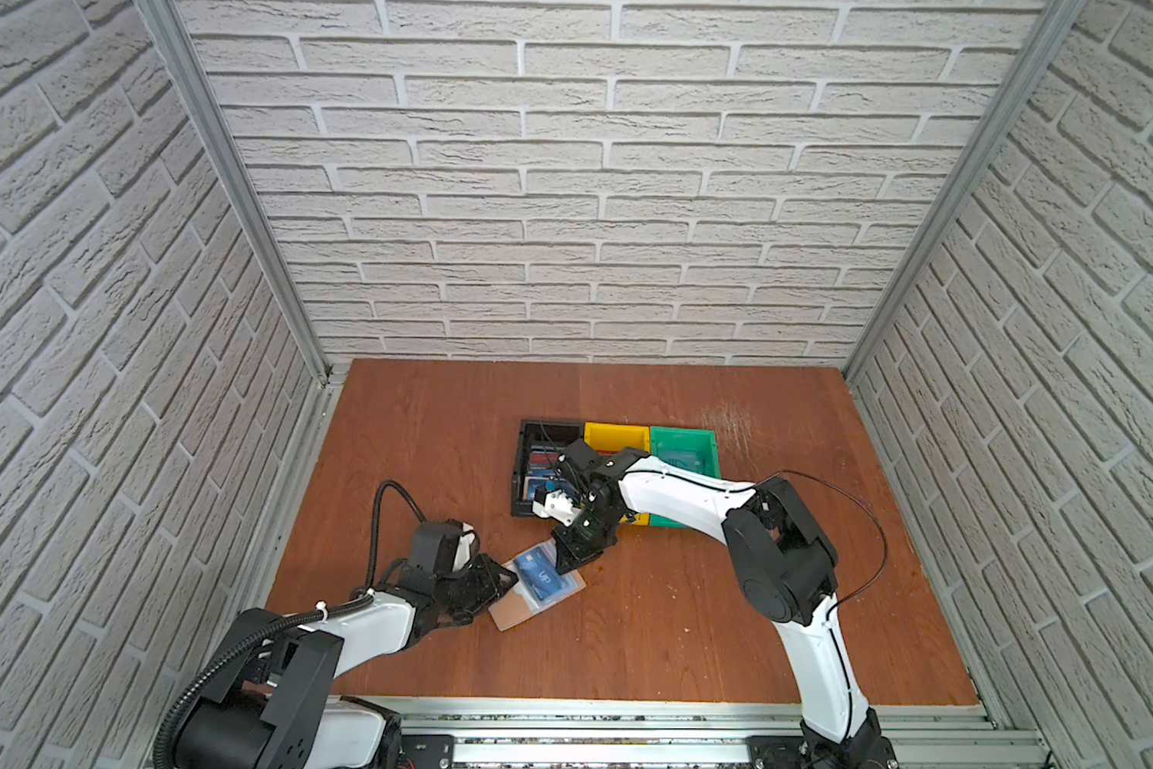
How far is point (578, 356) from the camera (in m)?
1.256
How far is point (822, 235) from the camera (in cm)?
104.4
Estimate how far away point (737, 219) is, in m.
1.018
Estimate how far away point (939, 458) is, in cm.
99.8
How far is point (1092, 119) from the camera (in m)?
0.720
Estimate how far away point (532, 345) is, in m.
1.244
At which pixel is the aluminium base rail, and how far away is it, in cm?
(502, 760), 77.0 cm
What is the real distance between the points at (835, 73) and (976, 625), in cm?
89.5
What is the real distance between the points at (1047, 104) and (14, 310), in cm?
130.0
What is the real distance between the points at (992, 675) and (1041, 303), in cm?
57.5
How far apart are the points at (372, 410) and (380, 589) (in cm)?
60.0
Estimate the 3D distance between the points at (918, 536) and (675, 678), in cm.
57.5
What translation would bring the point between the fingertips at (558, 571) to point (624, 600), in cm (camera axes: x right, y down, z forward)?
10.7, 4.3, -1.7
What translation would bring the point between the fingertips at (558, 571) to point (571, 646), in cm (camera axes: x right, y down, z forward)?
2.0, 10.0, -6.4
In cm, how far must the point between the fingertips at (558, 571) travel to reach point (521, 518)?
12.2
